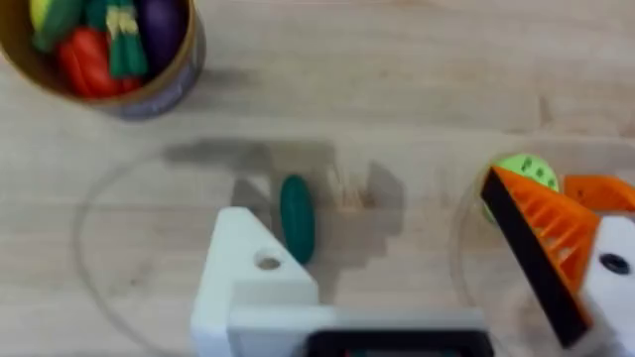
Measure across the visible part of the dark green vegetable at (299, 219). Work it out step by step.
True size ≈ 3.2 cm
Edge pixels: (282, 221), (314, 218)
Apparent size = √((314 - 282)² + (221 - 218)²) = 32 px
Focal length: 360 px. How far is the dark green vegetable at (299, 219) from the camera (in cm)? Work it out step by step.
Depth = focal length · true size / apparent size = 360 · 3.2 / 32 = 36.0 cm
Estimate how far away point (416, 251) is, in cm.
41.0
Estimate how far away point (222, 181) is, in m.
0.38
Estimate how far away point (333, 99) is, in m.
0.41
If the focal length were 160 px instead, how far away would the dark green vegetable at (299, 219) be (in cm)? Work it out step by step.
Depth = focal length · true size / apparent size = 160 · 3.2 / 32 = 16.0 cm
